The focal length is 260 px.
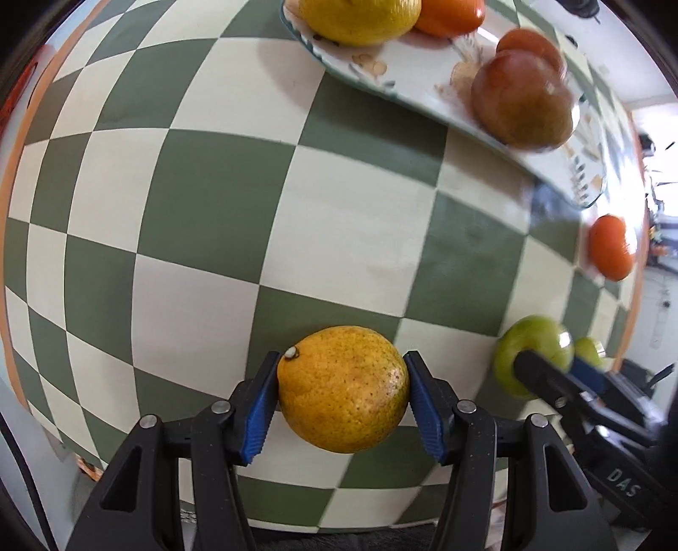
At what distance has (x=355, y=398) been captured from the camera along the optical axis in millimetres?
87

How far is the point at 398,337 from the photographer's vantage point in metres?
0.148

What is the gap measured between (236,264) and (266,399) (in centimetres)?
7.2

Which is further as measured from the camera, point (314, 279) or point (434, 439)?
point (314, 279)

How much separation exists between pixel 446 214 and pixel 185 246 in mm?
149

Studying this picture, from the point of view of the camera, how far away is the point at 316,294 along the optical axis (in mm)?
137

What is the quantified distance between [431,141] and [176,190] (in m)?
0.149

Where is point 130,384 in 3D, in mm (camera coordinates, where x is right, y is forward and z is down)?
(-151, 131, 69)

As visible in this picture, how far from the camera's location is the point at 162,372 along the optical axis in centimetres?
13.3

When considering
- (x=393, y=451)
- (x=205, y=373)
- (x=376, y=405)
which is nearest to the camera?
(x=376, y=405)

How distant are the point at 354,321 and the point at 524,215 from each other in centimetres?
14.2

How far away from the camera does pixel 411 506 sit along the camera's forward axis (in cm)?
18.9

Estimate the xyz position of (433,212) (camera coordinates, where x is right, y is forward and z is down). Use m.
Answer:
(0.052, 0.138, -0.043)

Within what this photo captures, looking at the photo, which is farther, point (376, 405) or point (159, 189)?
point (159, 189)

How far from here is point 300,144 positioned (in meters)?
0.121

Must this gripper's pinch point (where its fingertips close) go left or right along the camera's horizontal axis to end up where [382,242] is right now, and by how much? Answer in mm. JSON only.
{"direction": "right", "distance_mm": 22}

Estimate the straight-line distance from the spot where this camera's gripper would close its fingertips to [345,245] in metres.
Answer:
0.057

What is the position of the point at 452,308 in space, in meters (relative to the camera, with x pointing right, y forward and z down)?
(0.069, 0.150, 0.013)

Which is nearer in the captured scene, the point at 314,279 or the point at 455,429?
the point at 455,429

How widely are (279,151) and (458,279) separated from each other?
126 millimetres

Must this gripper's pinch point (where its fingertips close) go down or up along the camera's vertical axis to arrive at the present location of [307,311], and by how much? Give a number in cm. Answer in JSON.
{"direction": "up", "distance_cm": 2.2}

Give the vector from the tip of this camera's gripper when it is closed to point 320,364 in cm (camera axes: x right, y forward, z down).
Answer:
(-0.8, -3.7, -0.6)

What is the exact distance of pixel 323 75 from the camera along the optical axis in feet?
0.373

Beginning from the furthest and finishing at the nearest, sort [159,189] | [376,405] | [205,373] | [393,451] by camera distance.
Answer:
[393,451]
[205,373]
[159,189]
[376,405]

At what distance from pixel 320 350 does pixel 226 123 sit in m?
0.129

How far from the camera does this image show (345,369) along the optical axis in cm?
9.2

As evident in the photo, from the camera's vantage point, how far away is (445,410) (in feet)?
0.233
